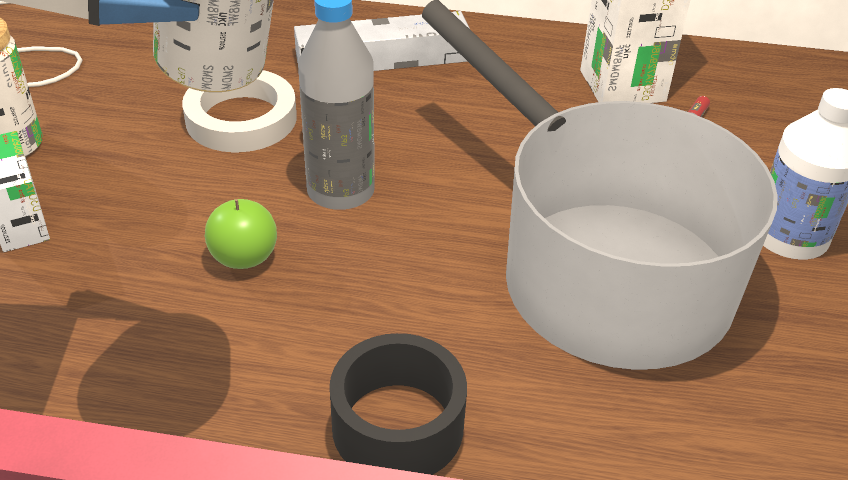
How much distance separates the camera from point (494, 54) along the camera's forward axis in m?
0.85

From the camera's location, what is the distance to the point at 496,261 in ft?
2.77

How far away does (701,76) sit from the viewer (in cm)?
106.5

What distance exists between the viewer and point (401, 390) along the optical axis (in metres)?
0.74

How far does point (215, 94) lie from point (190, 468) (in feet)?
2.49

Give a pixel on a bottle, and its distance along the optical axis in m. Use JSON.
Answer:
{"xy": [337, 110], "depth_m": 0.813}

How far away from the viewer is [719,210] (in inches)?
32.80

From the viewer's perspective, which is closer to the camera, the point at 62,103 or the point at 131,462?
the point at 131,462

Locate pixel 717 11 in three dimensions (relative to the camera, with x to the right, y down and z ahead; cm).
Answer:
(38.1, -29.7, 126.7)

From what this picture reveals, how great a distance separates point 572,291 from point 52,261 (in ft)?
1.44

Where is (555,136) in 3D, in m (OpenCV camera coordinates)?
(0.111, -0.087, 0.821)

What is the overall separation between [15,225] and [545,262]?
44.5 cm

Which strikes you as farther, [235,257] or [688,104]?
[688,104]

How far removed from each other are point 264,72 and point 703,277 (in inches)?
20.40

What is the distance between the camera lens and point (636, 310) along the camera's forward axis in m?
0.71

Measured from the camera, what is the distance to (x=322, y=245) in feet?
2.79

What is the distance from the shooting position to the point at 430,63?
1064 mm
